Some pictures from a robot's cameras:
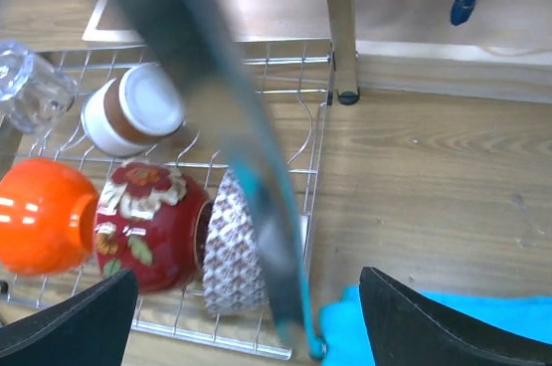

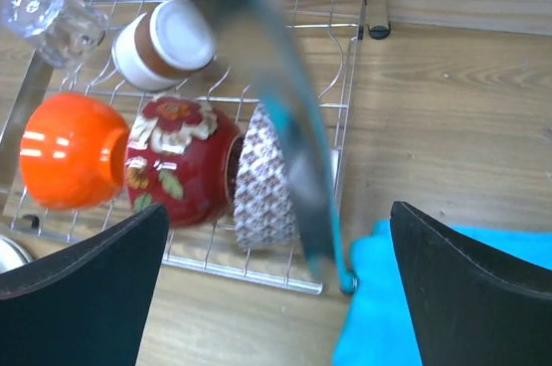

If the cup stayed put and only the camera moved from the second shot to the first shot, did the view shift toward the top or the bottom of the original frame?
The top

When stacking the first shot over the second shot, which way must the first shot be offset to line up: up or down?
Up

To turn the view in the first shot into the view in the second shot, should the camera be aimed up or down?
Down

